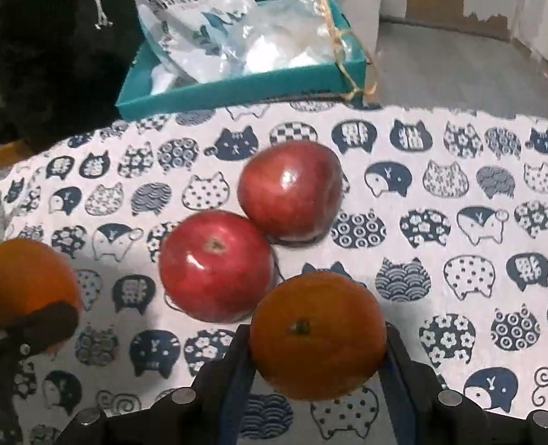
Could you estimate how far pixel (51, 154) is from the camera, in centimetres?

31.6 centimetres or so.

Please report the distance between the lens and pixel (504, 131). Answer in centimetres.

Roughly 25.4 centimetres from the viewpoint.

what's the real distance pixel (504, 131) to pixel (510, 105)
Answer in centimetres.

About 91.7 centimetres.

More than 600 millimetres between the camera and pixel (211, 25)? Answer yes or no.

No

